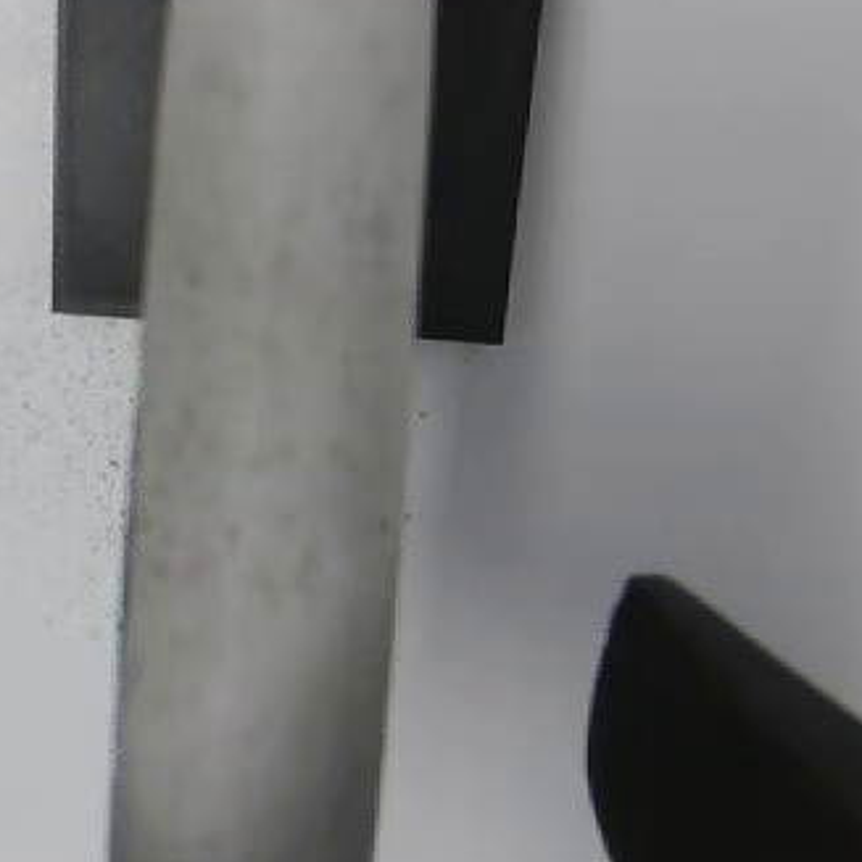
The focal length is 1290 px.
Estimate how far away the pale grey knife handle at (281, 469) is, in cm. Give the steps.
Actual size ≈ 2.0 cm
Edge pixels: (134, 460), (405, 478)
Apparent size = √((405 − 134)² + (478 − 460)²) = 272 px
Distance from the camera = focal length × actual size / apparent size = 1290 × 2.0 / 272 = 9.5 cm
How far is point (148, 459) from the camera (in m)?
0.092
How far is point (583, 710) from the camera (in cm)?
24.6
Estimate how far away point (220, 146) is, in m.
0.086
